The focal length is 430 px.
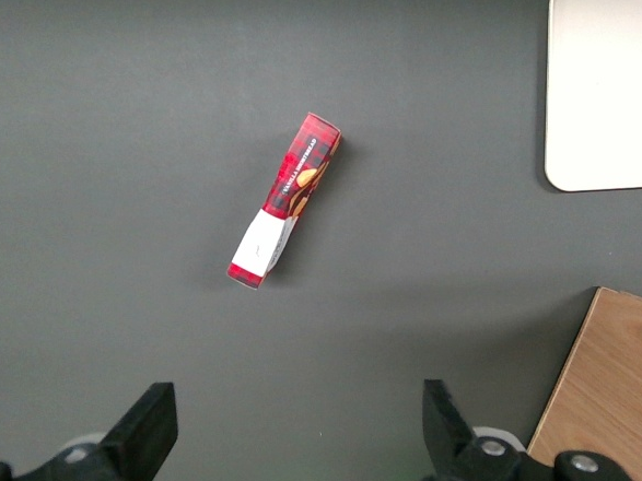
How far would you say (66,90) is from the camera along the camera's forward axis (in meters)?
0.568

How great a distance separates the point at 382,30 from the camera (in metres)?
0.542

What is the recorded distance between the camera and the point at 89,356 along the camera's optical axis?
0.630 meters

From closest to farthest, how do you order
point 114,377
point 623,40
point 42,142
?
point 623,40
point 42,142
point 114,377

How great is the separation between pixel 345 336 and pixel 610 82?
485 mm

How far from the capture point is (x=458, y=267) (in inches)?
23.08

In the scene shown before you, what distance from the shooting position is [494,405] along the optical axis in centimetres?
61.8

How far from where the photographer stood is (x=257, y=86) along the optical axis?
0.558 m

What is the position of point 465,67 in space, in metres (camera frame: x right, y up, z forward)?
(0.186, 0.223, 0.545)

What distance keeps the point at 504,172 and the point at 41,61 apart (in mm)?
629

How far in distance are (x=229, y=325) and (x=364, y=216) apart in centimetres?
24.9

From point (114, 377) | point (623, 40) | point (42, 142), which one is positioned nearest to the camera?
point (623, 40)

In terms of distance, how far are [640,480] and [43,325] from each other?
0.781 meters

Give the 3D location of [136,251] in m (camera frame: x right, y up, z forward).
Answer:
(-0.260, -0.016, 0.600)

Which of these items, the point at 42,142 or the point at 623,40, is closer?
the point at 623,40

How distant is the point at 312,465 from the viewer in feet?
2.118

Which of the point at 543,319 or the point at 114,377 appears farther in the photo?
the point at 114,377

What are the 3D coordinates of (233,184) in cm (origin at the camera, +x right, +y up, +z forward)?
(-11.9, 7.6, 58.0)

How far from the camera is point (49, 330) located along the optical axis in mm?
625

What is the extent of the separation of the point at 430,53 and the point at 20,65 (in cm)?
53.5

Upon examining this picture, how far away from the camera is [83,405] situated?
64.3cm

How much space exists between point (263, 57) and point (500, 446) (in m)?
0.548
